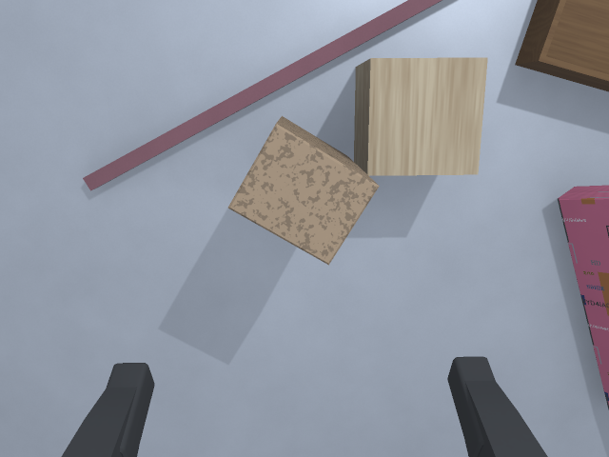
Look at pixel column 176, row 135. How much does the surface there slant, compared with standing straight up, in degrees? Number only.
89
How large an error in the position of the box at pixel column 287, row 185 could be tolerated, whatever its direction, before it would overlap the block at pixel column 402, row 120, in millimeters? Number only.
4
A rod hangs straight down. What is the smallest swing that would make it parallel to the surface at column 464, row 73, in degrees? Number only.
90
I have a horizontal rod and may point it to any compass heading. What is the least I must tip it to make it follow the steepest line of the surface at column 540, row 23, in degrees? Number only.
90
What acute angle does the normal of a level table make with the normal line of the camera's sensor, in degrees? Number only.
15
